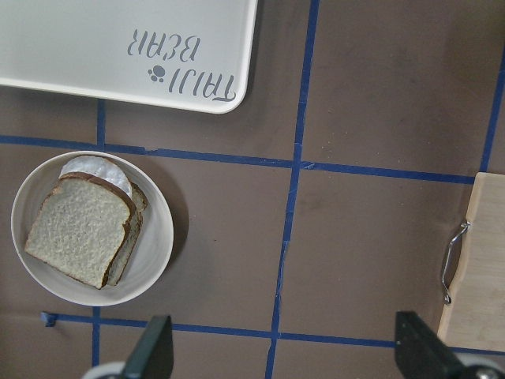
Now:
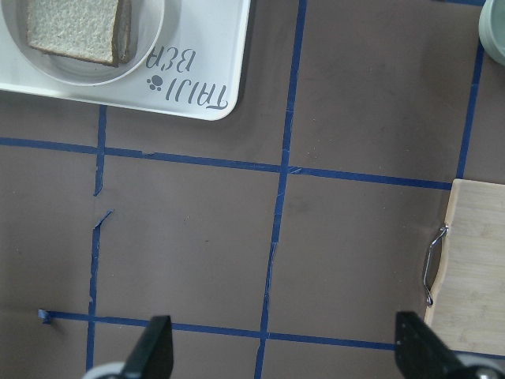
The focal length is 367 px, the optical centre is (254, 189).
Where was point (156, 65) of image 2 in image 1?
[158, 54]
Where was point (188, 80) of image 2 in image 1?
[192, 71]
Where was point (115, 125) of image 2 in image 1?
[115, 120]
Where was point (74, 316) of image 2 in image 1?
[78, 318]
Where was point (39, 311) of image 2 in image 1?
[42, 314]
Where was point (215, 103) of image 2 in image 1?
[222, 95]
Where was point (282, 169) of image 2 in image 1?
[295, 164]
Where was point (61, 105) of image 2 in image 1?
[56, 99]
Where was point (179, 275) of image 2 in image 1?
[187, 276]
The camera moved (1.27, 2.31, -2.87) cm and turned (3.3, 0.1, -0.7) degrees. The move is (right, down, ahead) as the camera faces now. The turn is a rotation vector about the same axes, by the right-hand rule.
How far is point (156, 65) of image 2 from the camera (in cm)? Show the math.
In image 1: (158, 54)
Lens distortion: small
With the camera's turn undone = (158, 54) rotated by (-3.3, -0.1, 0.7) degrees = (161, 76)
Shift in y = 76 - 65 = 11 px
Pixels from centre = 76 - 189 = -113 px
Depth = (focal length * move down - pixels from centre * move ahead) / shift = (367 * 2.31 - (-113) * (-2.87)) / 11 = (847.77 - 324.31) / 11 = 523.46 / 11 = 47.6 cm
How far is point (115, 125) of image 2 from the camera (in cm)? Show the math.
In image 1: (115, 120)
Lens distortion: small
With the camera's turn undone = (115, 120) rotated by (-3.3, -0.1, 0.7) degrees = (116, 140)
Shift in y = 140 - 125 = 15 px
Pixels from centre = 140 - 189 = -49 px
Depth = (focal length * move down - pixels from centre * move ahead) / shift = (367 * 2.31 - (-49) * (-2.87)) / 15 = (847.77 - 140.63) / 15 = 707.14 / 15 = 47.1 cm
